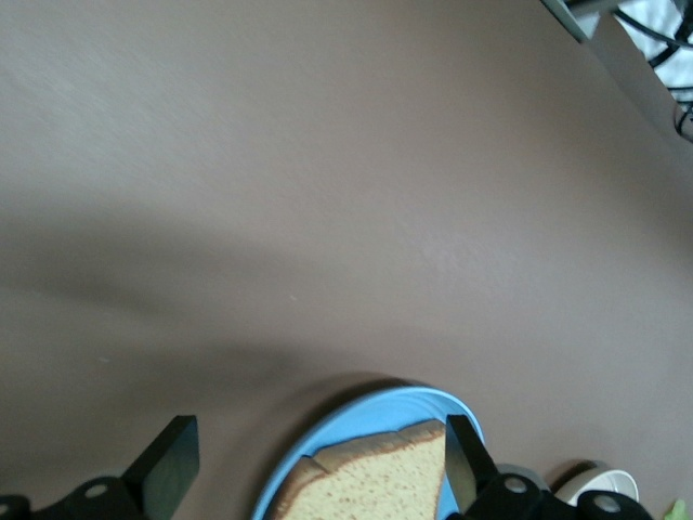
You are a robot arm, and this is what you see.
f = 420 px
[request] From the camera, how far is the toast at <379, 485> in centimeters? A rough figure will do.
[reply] The depth is 29 cm.
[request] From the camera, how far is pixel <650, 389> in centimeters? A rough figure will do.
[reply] The depth is 52 cm.
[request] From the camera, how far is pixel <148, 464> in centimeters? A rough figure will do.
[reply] The depth is 12 cm.
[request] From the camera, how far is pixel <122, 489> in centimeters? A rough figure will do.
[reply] The depth is 10 cm.
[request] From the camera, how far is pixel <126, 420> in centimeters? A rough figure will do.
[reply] The depth is 22 cm.
